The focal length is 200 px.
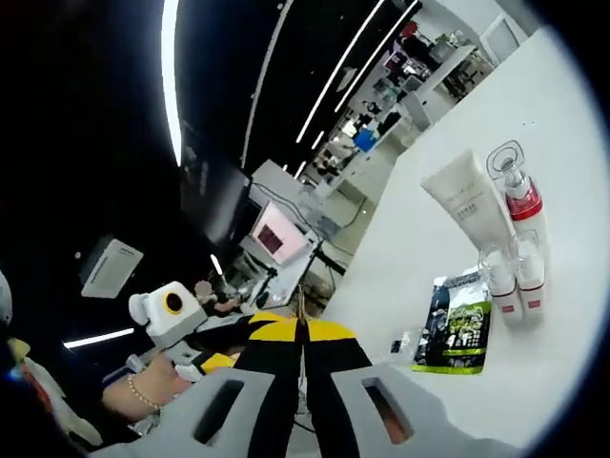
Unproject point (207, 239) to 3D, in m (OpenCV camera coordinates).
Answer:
(-0.535, 0.051, 1.066)

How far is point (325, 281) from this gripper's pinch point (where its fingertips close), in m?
2.185

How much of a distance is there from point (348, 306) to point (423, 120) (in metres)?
1.904

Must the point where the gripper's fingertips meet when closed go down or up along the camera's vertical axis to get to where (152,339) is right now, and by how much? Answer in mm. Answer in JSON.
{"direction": "down", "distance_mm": 78}

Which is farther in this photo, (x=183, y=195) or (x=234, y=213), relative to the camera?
(x=183, y=195)

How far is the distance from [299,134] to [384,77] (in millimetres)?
2876

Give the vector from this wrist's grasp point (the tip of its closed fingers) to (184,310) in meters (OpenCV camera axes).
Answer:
(-0.151, 0.041, 0.071)

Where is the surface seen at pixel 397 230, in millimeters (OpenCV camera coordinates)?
(283, 1, 543)

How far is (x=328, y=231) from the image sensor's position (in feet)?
14.112

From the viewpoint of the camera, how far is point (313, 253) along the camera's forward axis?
2.354 feet

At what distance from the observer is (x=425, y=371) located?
18.2 centimetres

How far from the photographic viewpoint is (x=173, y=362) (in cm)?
14.9

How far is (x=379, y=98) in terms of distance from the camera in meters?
4.337

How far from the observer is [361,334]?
37.7 cm

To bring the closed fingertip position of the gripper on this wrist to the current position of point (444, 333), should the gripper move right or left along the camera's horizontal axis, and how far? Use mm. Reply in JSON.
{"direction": "right", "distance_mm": 187}

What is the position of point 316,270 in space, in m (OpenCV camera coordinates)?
(0.178, 0.456, 2.249)

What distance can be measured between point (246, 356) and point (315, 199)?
3.991m

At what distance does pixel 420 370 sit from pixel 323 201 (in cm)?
371.5

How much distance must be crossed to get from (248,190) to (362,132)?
2.463 m

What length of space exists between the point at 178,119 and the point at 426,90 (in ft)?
9.070

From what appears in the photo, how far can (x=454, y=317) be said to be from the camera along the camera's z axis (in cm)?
20.2

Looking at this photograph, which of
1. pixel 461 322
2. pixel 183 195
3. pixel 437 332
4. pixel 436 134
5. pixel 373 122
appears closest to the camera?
pixel 461 322

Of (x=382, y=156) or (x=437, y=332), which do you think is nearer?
(x=437, y=332)

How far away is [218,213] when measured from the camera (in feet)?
2.665

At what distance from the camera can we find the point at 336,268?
3.082 ft

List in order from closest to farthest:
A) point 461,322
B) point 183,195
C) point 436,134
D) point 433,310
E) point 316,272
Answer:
point 461,322 < point 433,310 < point 436,134 < point 183,195 < point 316,272

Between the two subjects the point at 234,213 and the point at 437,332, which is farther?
the point at 234,213
